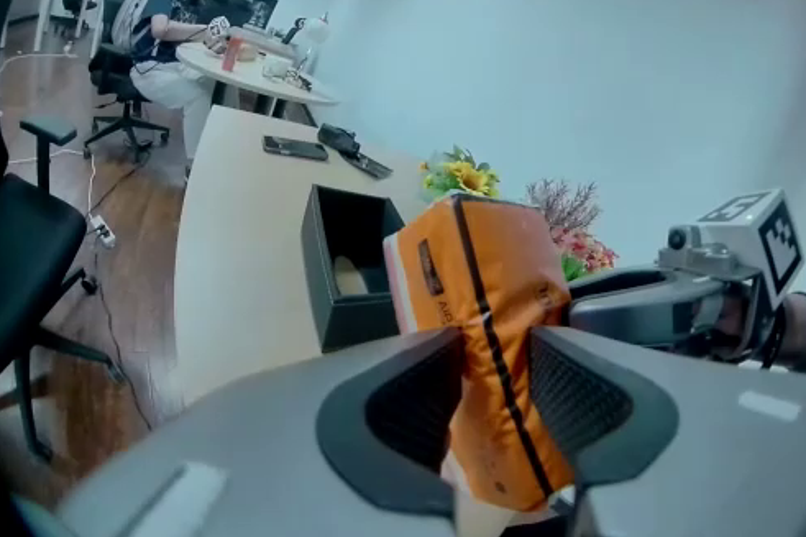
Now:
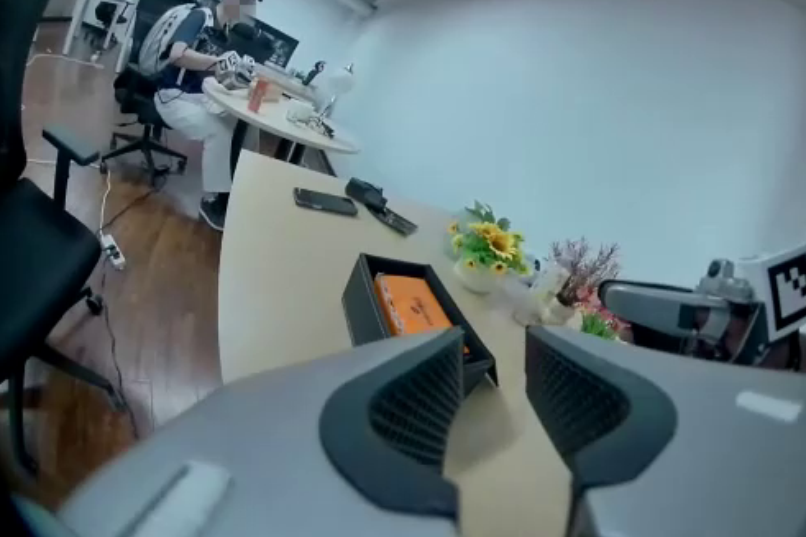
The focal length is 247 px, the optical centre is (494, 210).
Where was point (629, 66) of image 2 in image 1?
[621, 9]
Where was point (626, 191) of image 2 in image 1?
[613, 138]
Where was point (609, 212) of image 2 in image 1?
[595, 159]
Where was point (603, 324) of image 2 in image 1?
[578, 265]
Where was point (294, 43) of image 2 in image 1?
[273, 3]
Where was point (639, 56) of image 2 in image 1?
[632, 0]
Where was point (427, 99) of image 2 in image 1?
[410, 48]
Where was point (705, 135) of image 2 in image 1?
[697, 83]
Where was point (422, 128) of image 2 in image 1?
[405, 79]
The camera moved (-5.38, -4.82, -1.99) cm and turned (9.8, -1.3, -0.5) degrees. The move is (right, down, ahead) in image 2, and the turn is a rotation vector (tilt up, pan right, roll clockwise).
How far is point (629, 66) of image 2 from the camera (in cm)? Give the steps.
Match in image 1: (621, 9)
Lens distortion: too large to triangulate
Estimated depth ≈ 106.5 cm
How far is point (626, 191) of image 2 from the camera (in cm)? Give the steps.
Match in image 1: (613, 138)
Lens distortion: too large to triangulate
Estimated depth ≈ 100.8 cm
